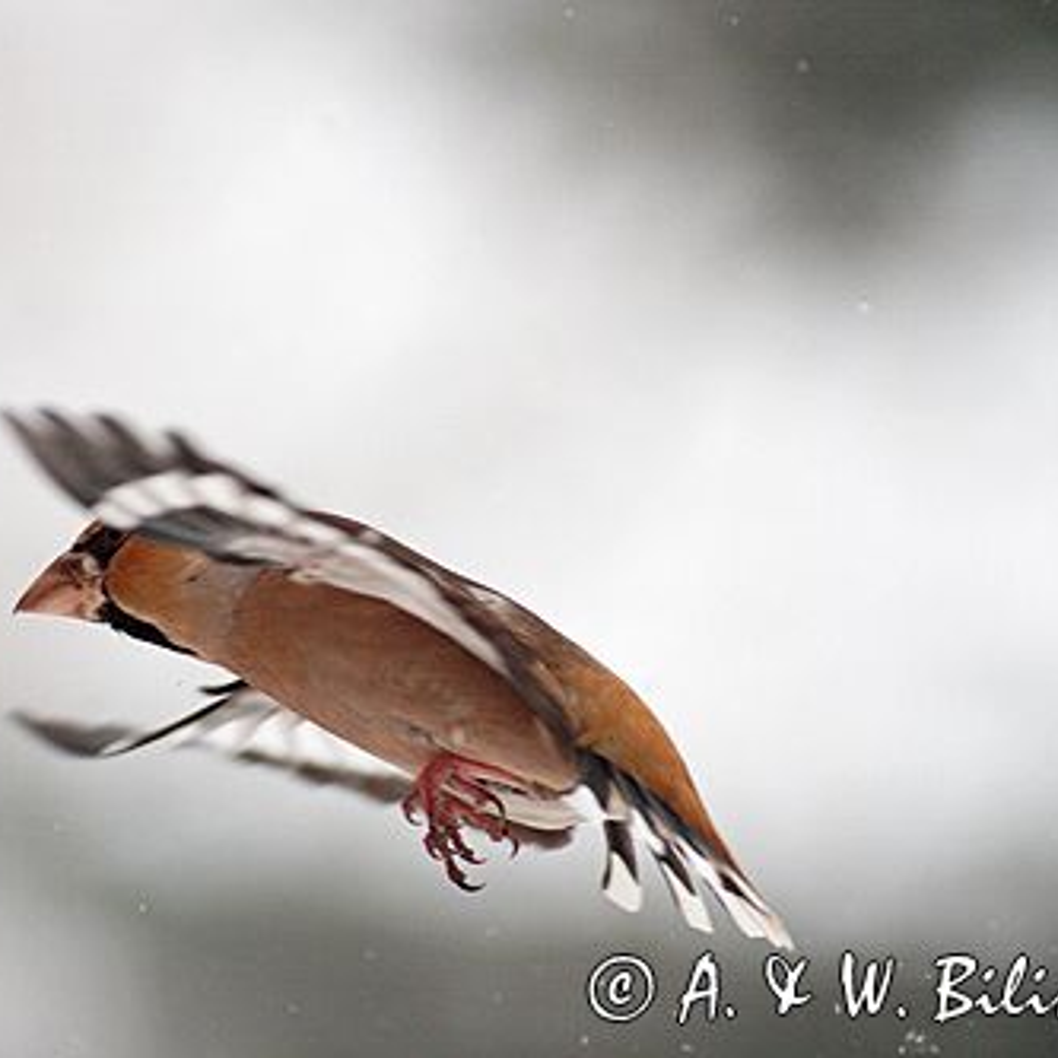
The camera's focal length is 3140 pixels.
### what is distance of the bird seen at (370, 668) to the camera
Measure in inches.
24.8 inches

